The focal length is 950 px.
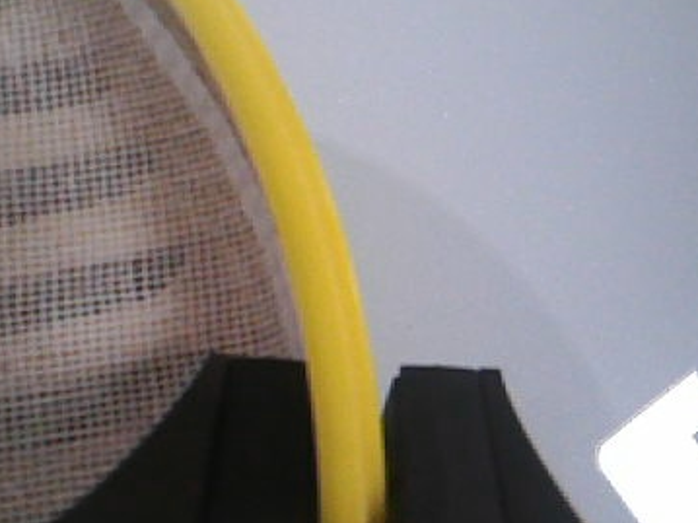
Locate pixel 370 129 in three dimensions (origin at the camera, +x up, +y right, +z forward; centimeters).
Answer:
(3.1, 0.5, 21.9)

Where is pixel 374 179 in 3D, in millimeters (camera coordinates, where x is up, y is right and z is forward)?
(19, 6, 218)

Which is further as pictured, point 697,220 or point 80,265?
point 697,220

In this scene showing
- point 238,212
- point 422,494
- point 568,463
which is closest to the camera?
point 422,494

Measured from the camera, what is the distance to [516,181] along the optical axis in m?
0.219

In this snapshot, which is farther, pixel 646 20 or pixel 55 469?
pixel 646 20

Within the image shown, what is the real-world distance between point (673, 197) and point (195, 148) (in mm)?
125

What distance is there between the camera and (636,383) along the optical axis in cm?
21.5

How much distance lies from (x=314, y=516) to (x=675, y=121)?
0.167 metres

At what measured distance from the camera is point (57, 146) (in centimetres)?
15.0

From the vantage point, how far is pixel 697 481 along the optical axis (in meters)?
0.214

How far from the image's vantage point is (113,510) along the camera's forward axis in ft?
0.266

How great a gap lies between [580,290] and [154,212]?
110 millimetres

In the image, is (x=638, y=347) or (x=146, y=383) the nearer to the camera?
(x=146, y=383)

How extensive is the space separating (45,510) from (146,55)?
68 mm

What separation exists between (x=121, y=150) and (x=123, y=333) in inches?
1.11

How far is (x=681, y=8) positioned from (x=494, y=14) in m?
0.045

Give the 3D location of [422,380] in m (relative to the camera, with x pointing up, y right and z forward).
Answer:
(-0.014, 0.008, 0.110)

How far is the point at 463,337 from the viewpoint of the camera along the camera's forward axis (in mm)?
215

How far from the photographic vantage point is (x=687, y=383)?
0.708ft

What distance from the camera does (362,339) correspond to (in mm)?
97

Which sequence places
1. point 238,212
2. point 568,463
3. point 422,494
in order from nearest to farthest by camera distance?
1. point 422,494
2. point 238,212
3. point 568,463

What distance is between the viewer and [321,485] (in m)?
0.090
